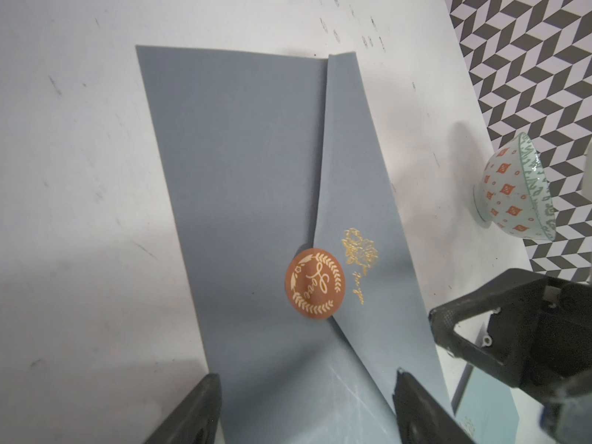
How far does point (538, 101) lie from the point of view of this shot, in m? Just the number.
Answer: 0.416
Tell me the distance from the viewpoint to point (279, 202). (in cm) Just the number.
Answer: 13.5
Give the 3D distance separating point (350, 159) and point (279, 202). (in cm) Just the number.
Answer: 6.3
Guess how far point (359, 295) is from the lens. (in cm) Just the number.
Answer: 14.1
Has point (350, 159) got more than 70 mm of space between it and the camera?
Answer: yes
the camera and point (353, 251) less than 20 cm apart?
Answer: yes
